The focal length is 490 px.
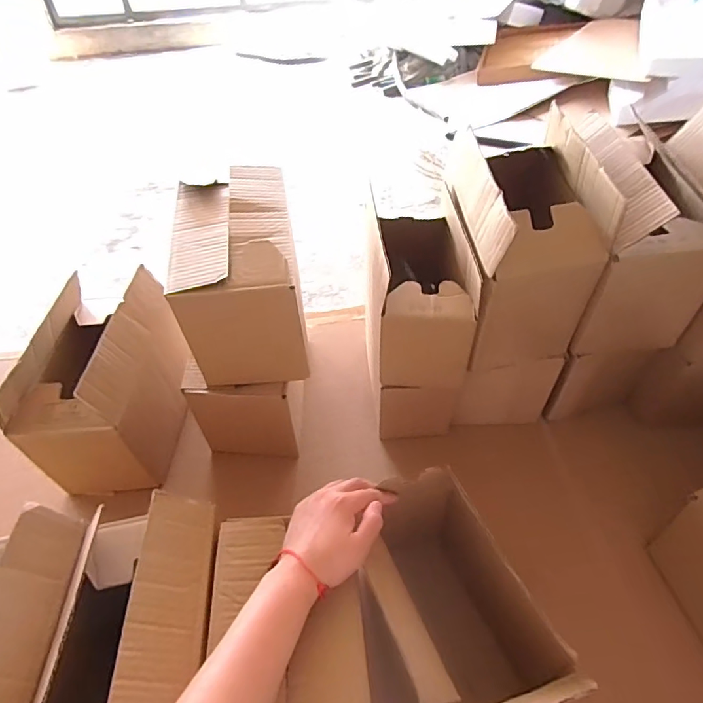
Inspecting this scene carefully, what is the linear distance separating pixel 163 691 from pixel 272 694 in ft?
0.284

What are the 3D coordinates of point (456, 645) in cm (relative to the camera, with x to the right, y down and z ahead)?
(11.5, 32.2, 54.0)

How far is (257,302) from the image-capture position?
0.512m

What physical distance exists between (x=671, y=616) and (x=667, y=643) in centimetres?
3.0

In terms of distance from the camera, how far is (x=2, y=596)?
0.409 m

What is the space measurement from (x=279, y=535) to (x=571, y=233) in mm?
423

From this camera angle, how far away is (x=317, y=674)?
40.3 centimetres

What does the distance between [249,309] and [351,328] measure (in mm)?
377

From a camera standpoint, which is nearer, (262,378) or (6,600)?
(6,600)

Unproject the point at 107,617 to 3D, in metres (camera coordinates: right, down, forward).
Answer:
(-0.223, 0.243, 0.449)

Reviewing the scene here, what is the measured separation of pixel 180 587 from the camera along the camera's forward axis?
43.4cm

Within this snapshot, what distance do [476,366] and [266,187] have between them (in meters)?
0.337

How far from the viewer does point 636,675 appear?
1.706ft

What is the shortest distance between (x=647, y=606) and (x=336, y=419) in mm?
451

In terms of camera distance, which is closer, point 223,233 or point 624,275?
point 223,233

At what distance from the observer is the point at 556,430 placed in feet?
2.420

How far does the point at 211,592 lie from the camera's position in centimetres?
45.3

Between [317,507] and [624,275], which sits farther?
[624,275]

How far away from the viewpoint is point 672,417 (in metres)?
0.734

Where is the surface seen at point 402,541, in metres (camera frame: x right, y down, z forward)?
(0.061, 0.226, 0.585)

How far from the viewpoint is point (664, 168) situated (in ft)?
2.029
